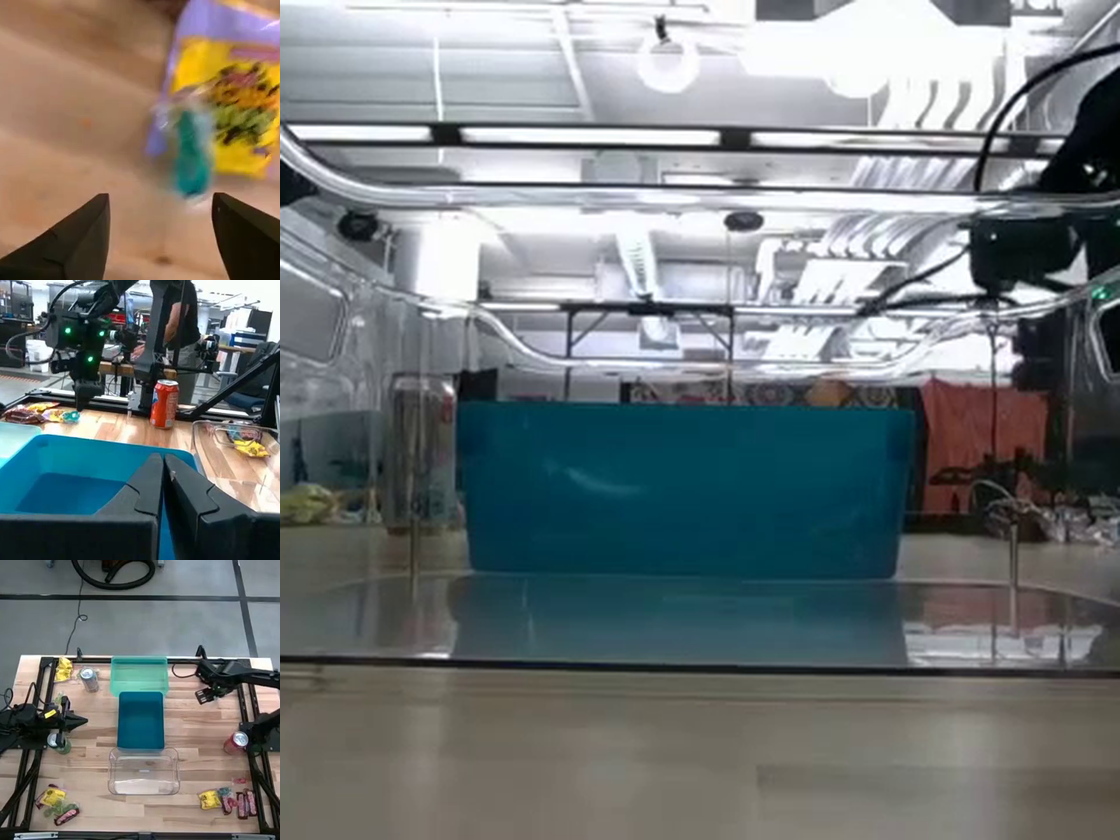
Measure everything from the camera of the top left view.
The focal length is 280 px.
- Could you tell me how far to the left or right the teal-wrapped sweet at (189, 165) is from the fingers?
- right 16 millimeters
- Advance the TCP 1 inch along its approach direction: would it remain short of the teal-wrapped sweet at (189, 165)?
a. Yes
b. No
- a
